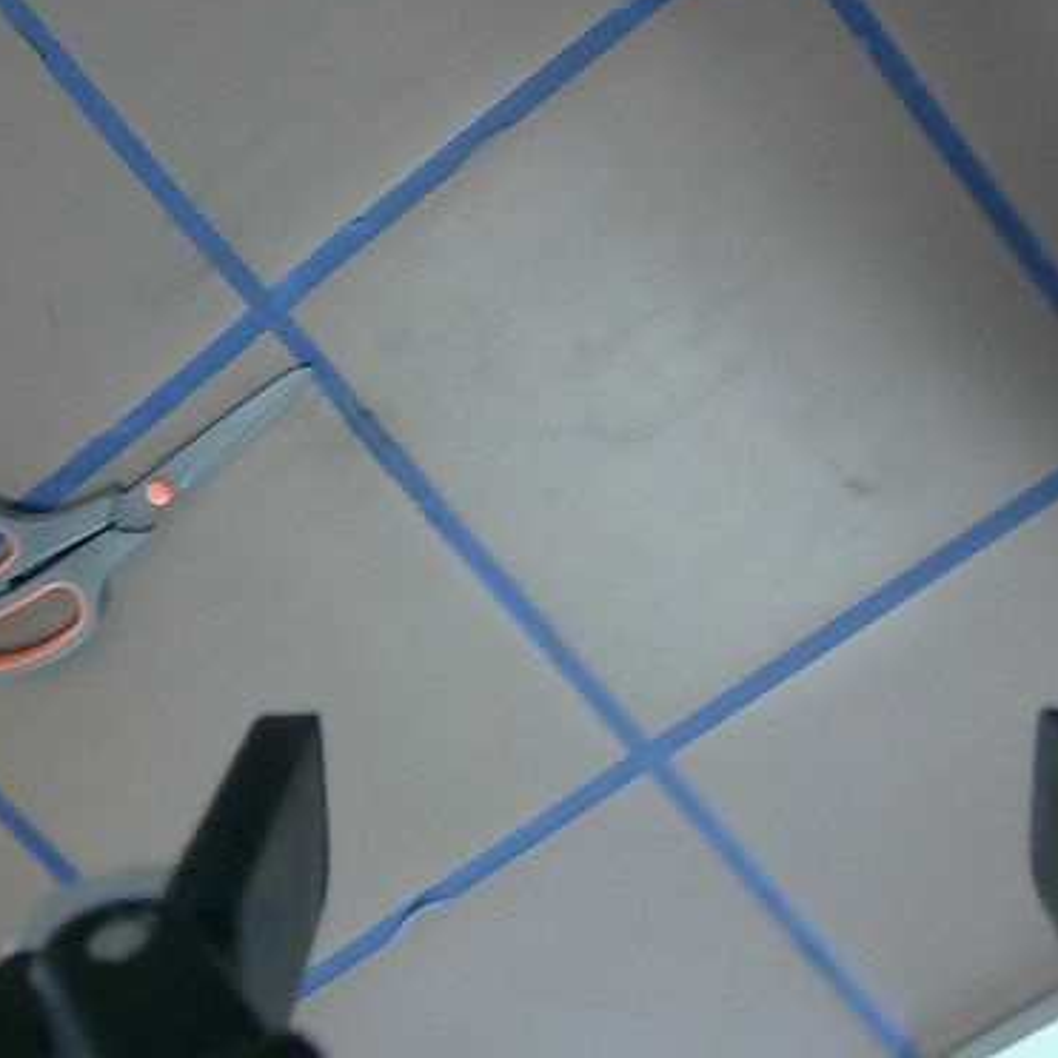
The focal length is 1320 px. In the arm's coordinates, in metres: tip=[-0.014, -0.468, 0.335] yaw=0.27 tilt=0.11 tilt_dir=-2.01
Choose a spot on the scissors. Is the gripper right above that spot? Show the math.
Scissors: at (27, 574)
Where the gripper would land: (669, 356)
Offset right in the image ≈ -0.257 m
Offset up in the image ≈ -0.090 m
Image right, in the arm's axes = (cos(yaw), sin(yaw)) = (cos(0.27), sin(0.27)) = (0.964, 0.267)
Image up, in the arm's axes = (-sin(yaw), cos(yaw)) = (-0.267, 0.964)
Move = offset right × image right + offset up × image up = -0.257 × (0.964, 0.267) + (-0.090) × (-0.267, 0.964) = (-0.224, -0.155) m
New position = tip + move = (-0.014, -0.468) + (-0.224, -0.155) = (-0.238, -0.623) m
Length of the move = √((-0.224)² + (-0.155)²) = 0.272 m
Lined up (within 0.02 m)? 0.272 ≥ 0.02, so no
